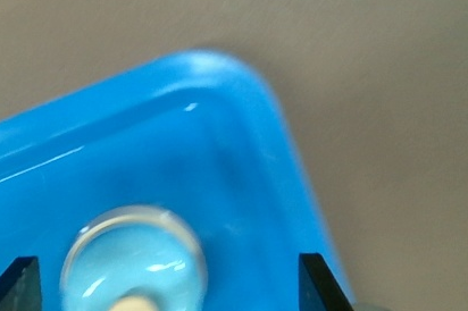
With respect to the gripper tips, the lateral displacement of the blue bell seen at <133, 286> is 1.4 cm to the left.
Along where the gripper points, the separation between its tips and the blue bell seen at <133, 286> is 0.6 cm.
